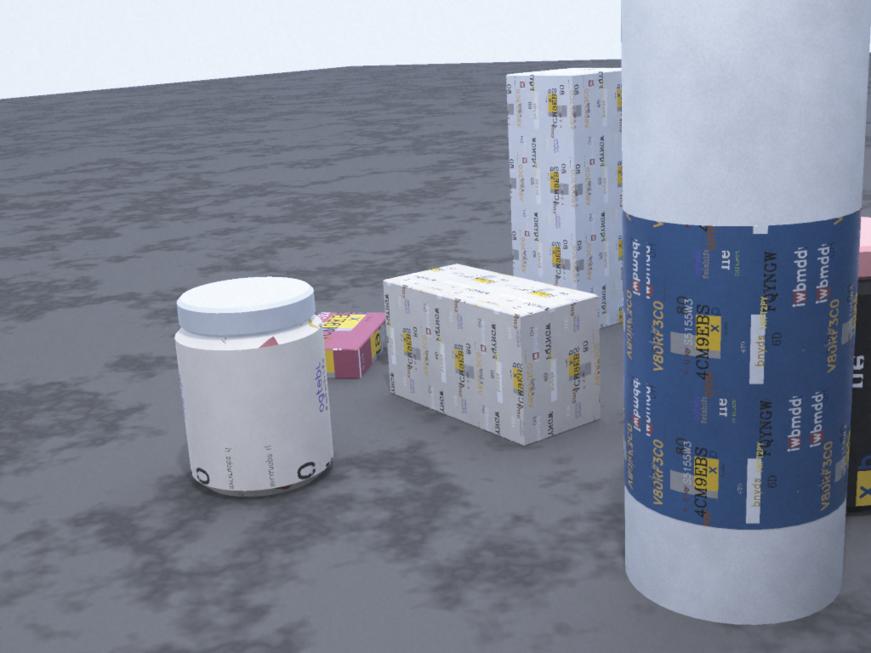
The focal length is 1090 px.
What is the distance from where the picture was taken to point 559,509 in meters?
0.524

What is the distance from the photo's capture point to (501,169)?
5.641 ft

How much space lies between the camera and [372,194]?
154.1 cm

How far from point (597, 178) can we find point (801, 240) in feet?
1.368

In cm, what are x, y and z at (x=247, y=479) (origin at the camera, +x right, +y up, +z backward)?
(-9.5, -7.7, -54.9)

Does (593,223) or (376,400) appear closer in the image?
(376,400)

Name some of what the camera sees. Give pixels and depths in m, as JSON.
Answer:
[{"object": "box", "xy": [568, 181], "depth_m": 0.778}]

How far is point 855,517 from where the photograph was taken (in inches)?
19.65

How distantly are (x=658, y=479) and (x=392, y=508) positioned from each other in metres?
0.160

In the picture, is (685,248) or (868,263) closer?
(685,248)

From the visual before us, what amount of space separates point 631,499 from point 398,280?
0.277 metres

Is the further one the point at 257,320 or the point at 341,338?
the point at 341,338

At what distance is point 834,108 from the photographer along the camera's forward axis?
370 mm

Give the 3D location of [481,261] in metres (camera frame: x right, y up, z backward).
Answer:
(0.046, 0.064, -1.072)

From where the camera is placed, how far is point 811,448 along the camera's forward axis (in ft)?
1.318

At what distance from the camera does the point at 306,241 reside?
1.226 metres

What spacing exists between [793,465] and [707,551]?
4.6cm

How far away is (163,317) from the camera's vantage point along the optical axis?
0.925 meters
